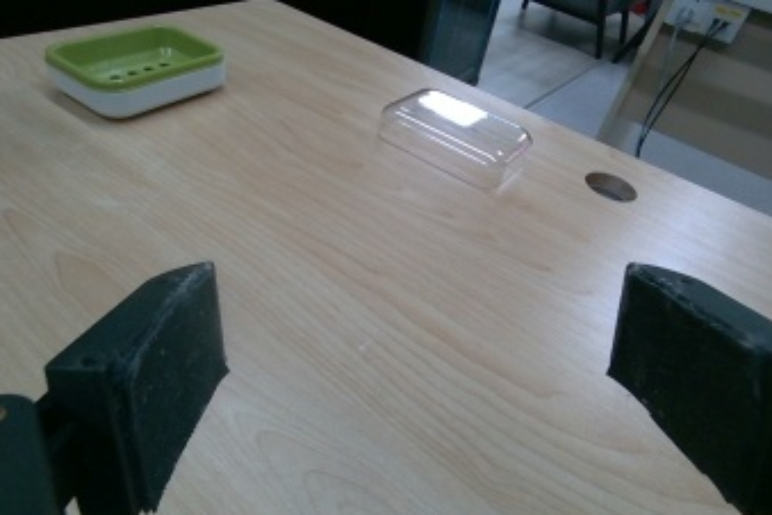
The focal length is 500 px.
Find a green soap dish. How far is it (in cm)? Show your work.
Location: (169, 69)
Opposite edges: (58, 86), (221, 55)
Size in pixels = sqrt((221 - 58)^2 + (86 - 55)^2) = 166 px
Real size: about 13.7 cm
Distance from the camera = focal length * real size / size in pixels = 500 * 13.7 / 166 = 41.3 cm
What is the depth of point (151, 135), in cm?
40.9
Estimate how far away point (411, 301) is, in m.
0.316
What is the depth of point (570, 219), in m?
0.418
